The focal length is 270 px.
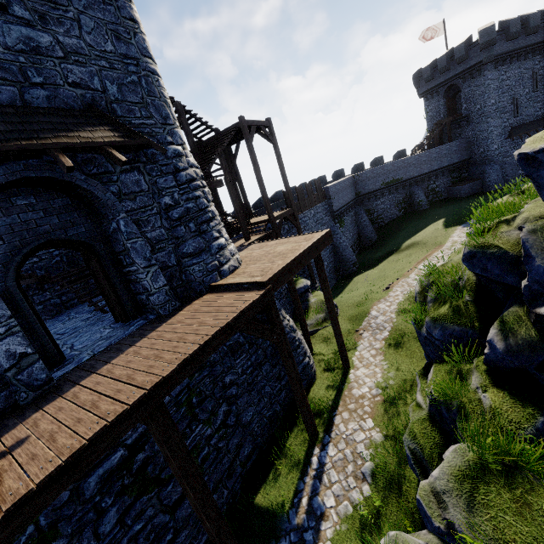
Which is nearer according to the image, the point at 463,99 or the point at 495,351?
the point at 495,351

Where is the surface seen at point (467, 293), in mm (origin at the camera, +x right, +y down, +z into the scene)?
(5501, 609, 7637)

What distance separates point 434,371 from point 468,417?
7.45ft

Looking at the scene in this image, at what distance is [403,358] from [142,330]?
1003 centimetres

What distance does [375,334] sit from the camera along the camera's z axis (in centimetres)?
1374

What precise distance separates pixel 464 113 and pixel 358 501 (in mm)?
43268

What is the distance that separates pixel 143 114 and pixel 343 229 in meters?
25.2

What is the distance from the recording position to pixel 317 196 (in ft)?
83.6

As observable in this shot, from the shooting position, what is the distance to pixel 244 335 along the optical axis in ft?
32.3

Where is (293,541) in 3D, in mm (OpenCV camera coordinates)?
(547, 6810, 6863)

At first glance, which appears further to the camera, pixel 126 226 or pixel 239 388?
pixel 239 388

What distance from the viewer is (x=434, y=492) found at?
190 inches

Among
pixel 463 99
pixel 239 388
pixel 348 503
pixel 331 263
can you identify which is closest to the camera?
pixel 348 503

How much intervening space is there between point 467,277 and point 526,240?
2.48m

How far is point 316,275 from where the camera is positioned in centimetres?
2411

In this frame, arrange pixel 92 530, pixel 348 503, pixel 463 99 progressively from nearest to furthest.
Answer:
pixel 92 530 → pixel 348 503 → pixel 463 99

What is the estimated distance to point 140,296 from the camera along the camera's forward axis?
818 cm

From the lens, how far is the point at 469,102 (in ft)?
109

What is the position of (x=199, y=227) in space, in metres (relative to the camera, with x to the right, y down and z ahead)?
(-2.46, -1.51, 9.21)

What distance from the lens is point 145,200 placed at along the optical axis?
792cm

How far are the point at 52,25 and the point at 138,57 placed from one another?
2.15m

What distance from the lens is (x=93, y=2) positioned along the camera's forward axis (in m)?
7.19

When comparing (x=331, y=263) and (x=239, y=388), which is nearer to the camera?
(x=239, y=388)
